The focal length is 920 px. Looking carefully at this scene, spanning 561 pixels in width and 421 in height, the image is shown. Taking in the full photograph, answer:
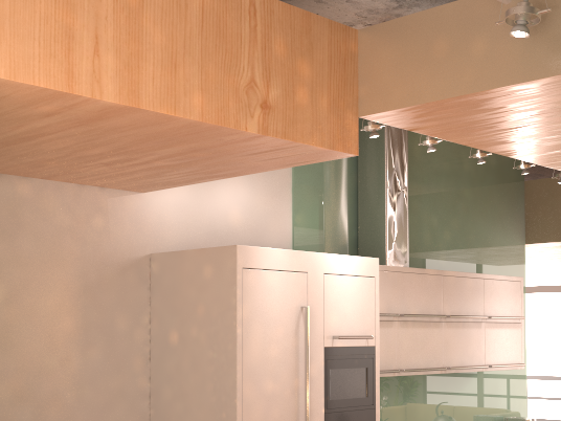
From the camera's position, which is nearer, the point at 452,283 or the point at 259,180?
the point at 259,180

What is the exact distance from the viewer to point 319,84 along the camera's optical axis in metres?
4.06

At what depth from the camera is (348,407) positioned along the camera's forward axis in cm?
530

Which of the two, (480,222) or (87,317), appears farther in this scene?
(480,222)

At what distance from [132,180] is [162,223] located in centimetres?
55

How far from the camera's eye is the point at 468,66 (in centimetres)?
385

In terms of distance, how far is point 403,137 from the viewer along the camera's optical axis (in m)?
6.62

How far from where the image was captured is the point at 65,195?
4921mm

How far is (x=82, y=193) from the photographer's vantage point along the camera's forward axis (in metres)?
5.00

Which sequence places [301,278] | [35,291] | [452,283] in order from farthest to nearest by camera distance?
1. [452,283]
2. [301,278]
3. [35,291]

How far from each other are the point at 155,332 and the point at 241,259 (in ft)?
2.53

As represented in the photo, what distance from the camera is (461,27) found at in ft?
12.8

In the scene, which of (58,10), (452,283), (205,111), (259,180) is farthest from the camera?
(452,283)

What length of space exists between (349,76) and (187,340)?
172 cm

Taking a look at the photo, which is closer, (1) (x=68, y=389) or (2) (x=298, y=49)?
(2) (x=298, y=49)

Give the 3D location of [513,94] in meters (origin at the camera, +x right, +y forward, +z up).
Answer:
(0.95, 3.84, 0.47)

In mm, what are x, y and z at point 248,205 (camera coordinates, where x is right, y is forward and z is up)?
(-202, 5883, 27)

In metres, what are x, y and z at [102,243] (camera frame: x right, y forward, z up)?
(-0.97, 5.05, -0.18)

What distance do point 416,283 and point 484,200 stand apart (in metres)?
1.74

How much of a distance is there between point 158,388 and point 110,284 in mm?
643

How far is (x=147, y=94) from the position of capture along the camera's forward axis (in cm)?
337

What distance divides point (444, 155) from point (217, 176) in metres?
3.21

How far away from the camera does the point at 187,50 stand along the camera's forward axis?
11.6ft
